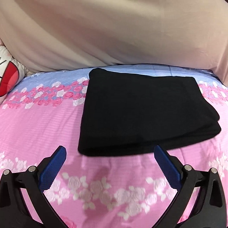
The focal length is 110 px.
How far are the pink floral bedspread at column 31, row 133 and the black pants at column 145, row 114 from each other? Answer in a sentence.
The distance from the pink floral bedspread at column 31, row 133 to the black pants at column 145, row 114 is 26.5 cm.
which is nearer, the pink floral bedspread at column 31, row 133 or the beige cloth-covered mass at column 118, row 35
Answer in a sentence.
Between the pink floral bedspread at column 31, row 133 and the beige cloth-covered mass at column 118, row 35, the one more in the foreground is the pink floral bedspread.
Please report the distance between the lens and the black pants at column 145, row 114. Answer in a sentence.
The black pants at column 145, row 114 are at a depth of 18.2 cm.
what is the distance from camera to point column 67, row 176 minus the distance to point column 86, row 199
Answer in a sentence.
The front-to-back separation from point column 86, row 199 back to point column 67, row 176 is 2.4 cm.
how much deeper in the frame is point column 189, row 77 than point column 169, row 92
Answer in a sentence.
From the viewpoint, point column 189, row 77 is farther than point column 169, row 92 by approximately 3.7 cm.
